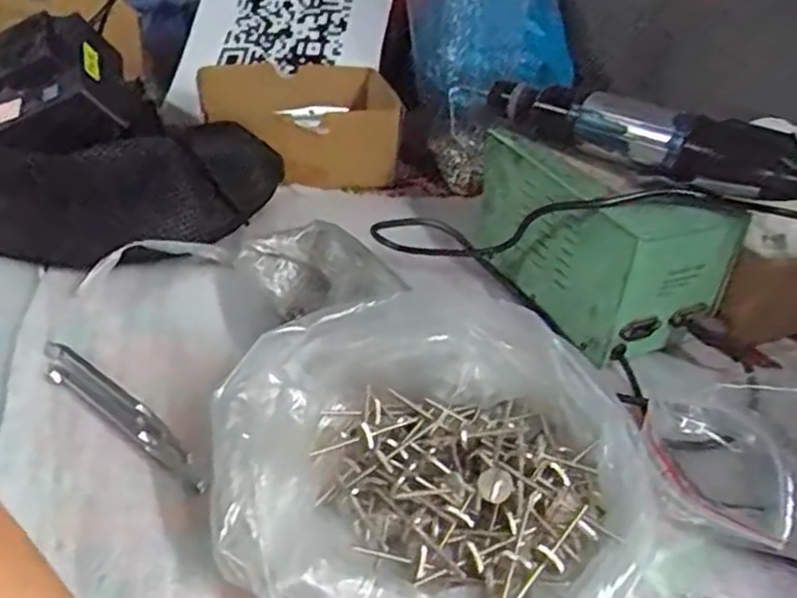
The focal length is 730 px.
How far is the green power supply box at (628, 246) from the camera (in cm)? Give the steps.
Edge pixels: (478, 218), (718, 302)
Actual size ~ 16.9 cm
Size in pixels = sqrt((718 - 478)**2 + (302 - 218)**2) = 254 px
Distance = focal length * actual size / size in pixels = 730 * 16.9 / 254 = 48.6 cm
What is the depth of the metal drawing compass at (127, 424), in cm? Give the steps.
Edge pixels: (48, 362), (205, 483)
Actual size ~ 10.2 cm
Size in pixels = sqrt((205 - 48)**2 + (483 - 362)**2) = 198 px
Distance = focal length * actual size / size in pixels = 730 * 10.2 / 198 = 37.6 cm
